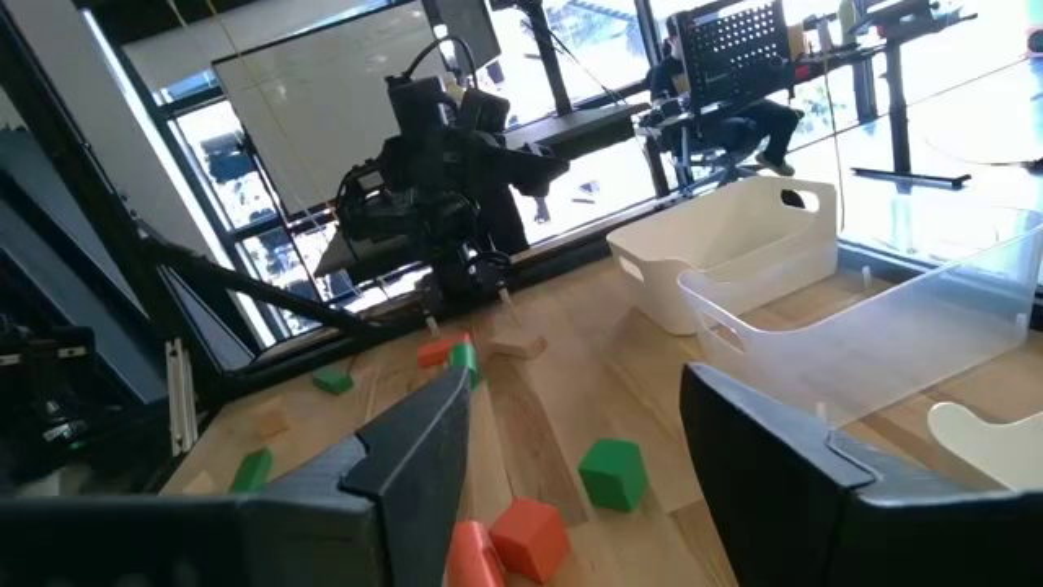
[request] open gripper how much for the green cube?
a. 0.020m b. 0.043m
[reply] b.
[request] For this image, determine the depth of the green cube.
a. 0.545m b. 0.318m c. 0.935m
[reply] b.
